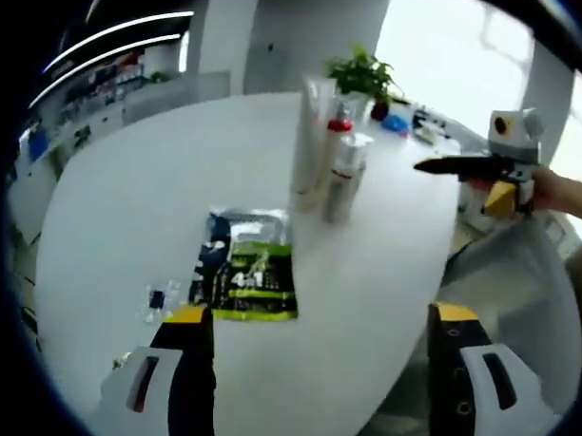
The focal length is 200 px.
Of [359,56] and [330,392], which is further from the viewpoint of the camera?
[359,56]

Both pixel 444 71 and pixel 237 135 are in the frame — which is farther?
pixel 444 71

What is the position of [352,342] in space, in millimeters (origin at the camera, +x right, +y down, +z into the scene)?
(57, 123, 165)

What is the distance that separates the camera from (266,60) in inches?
93.80

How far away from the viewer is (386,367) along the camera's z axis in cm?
14.3

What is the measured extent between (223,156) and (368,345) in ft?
1.38

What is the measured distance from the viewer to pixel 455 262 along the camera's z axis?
9.29 inches

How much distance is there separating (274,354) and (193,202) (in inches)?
9.56

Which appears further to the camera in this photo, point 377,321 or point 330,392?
point 377,321

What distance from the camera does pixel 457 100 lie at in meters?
1.25

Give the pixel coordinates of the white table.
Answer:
[114, 197]

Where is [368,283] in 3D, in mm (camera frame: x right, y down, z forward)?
(90, 78, 217)

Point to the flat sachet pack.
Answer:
[245,273]

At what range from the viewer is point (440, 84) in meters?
1.29

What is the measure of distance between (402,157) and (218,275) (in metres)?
0.60

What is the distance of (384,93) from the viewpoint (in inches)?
30.87

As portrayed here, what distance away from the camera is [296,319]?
18.2 centimetres

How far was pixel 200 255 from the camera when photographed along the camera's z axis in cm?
22.4

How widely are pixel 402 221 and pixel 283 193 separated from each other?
0.21m
